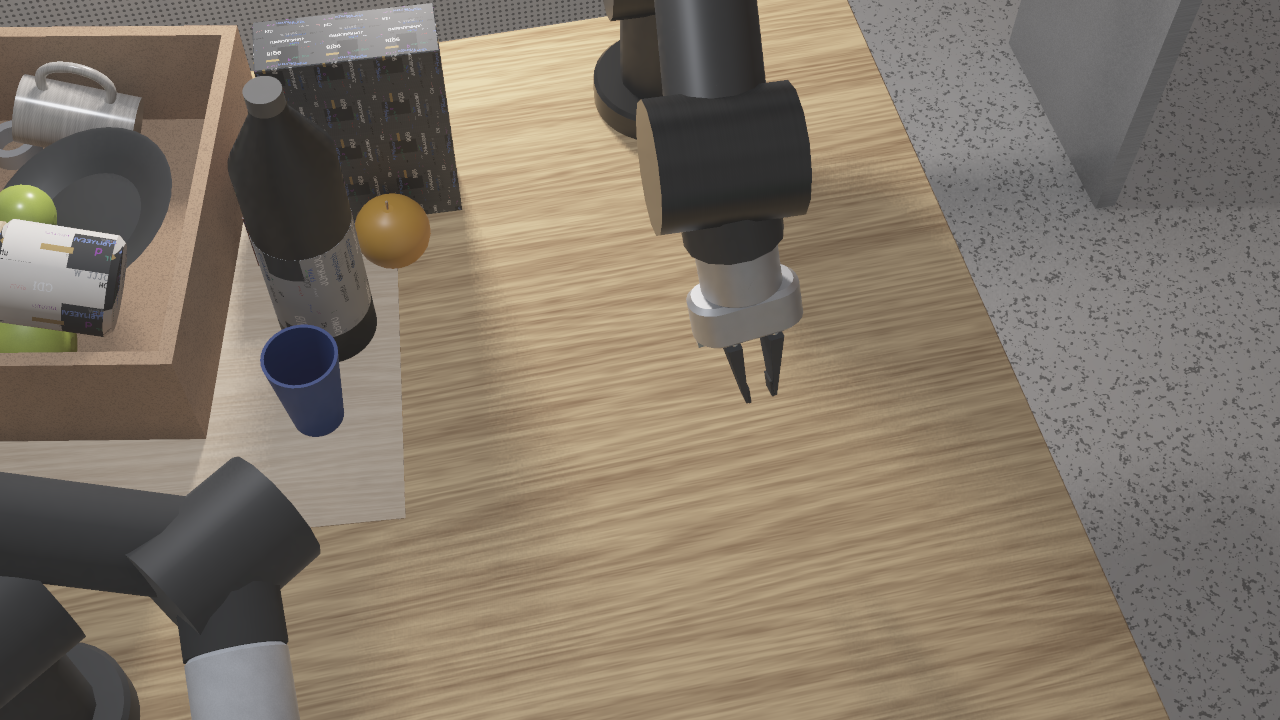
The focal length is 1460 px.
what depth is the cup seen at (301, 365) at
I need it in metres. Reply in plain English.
Roughly 1.30 meters.

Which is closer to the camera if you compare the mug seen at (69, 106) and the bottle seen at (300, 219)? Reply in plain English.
the bottle

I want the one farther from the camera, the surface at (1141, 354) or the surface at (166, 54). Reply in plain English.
The surface at (1141, 354) is the farther one.

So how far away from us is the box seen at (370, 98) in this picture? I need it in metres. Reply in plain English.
That's 1.31 meters.

